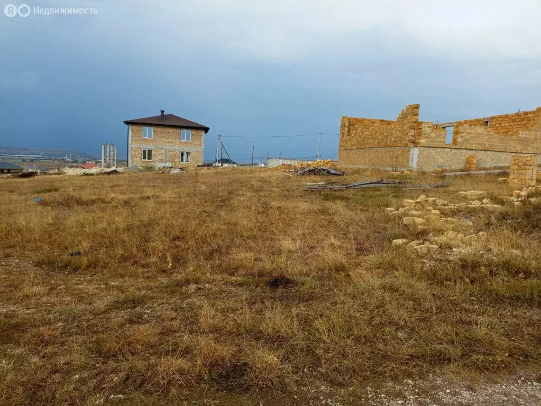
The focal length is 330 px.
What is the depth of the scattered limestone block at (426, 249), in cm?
515.2
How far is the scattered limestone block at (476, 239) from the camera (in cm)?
542.2
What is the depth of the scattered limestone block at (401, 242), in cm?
569.5
